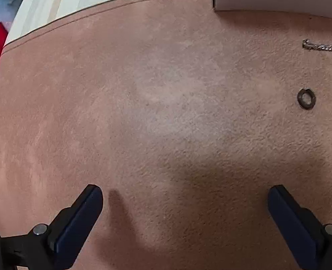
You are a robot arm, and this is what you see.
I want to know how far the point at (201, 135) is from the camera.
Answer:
119mm
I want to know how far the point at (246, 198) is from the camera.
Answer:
110mm
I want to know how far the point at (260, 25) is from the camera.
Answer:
116mm
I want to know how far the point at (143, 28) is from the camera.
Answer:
134mm
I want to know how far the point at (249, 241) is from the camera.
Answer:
107mm
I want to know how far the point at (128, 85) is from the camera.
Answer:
132mm
